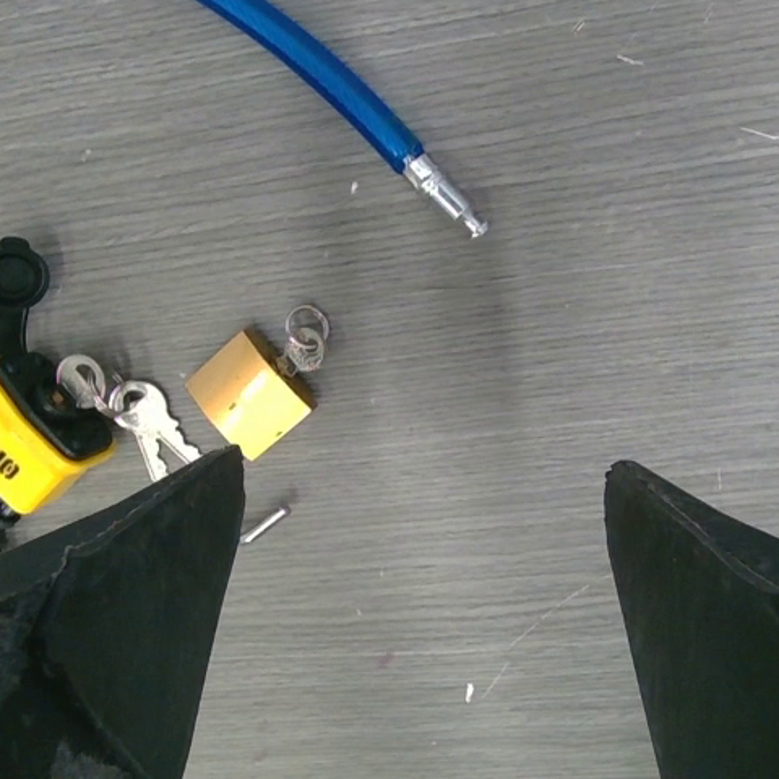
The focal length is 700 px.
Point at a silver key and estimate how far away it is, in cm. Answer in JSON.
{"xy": [137, 401], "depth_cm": 25.7}
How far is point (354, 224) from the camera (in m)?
0.24
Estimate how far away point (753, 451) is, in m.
0.24
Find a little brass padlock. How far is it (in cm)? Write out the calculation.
Position in the image: (252, 393)
Opposite edges: (219, 352), (288, 430)
Apparent size = √((288 - 219)² + (430 - 352)²) = 104 px
Actual size ≈ 3.6 cm
Depth = focal length × actual size / apparent size = 700 × 3.6 / 104 = 24.2 cm
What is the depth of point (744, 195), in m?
0.23
